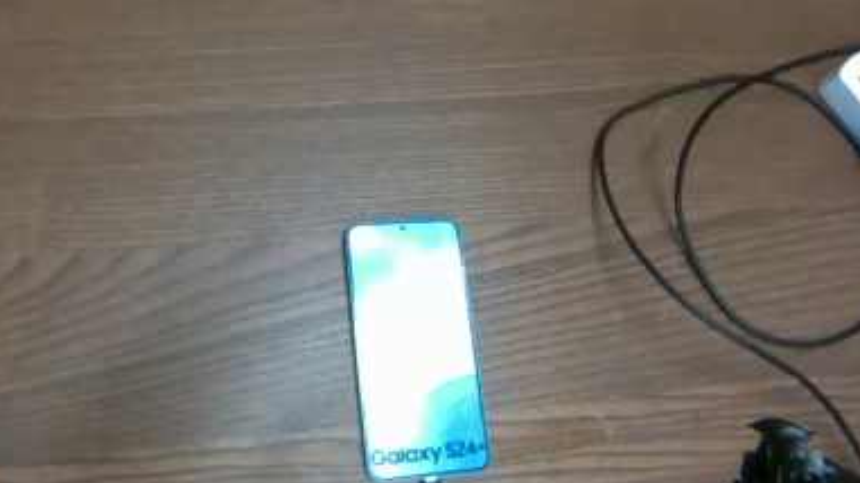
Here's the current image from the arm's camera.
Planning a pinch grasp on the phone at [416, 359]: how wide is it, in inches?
Approximately 2.9 in
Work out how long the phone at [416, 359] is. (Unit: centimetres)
Approximately 15.5 cm
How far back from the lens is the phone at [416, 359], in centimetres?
Approximately 45.3 cm
